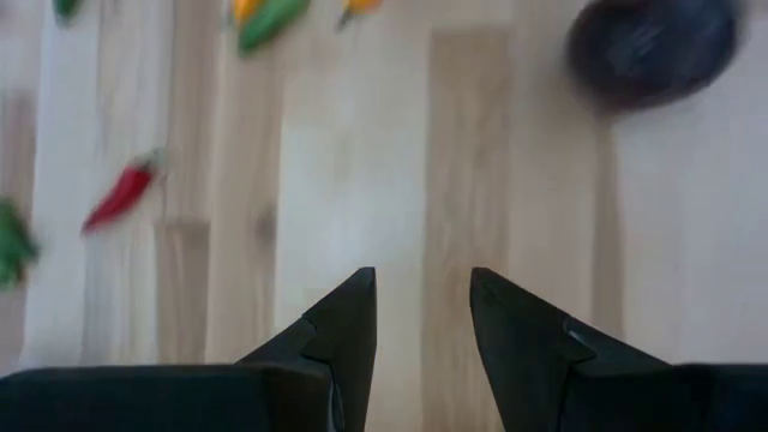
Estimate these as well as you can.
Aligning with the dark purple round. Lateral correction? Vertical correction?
Right 97 mm, then up 67 mm.
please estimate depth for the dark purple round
155 mm.
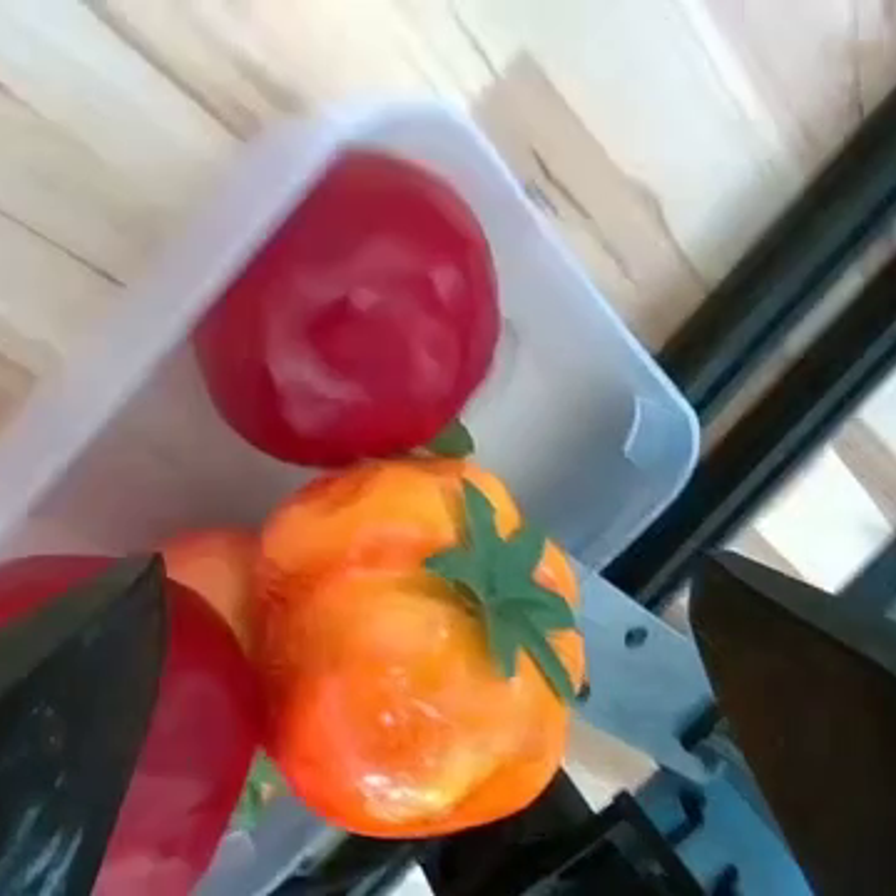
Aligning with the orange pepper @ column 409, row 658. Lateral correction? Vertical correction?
Left 1 mm, then down 27 mm.
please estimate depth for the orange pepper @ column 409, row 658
140 mm.
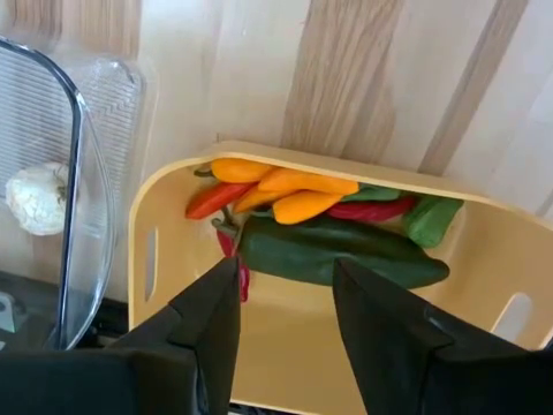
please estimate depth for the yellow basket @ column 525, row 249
184 mm.
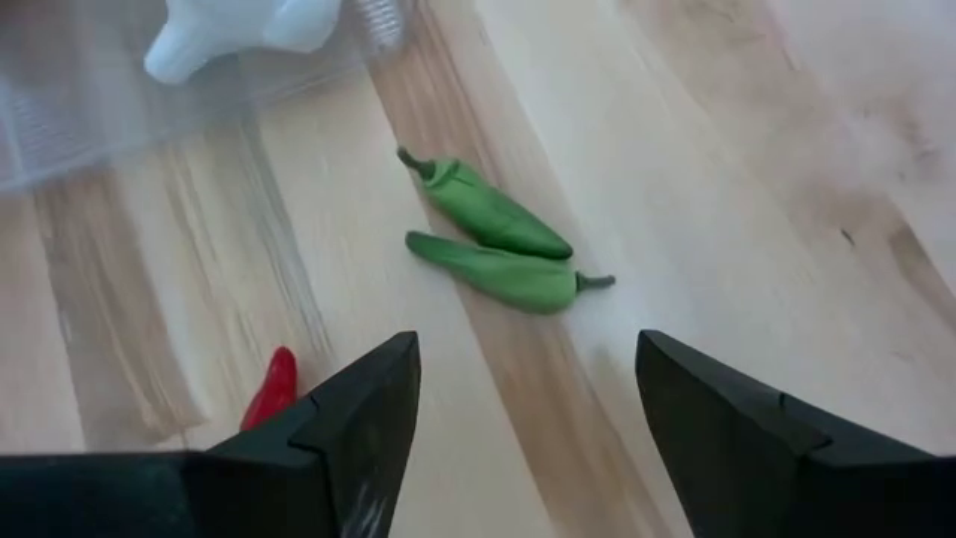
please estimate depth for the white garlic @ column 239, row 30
150 mm.
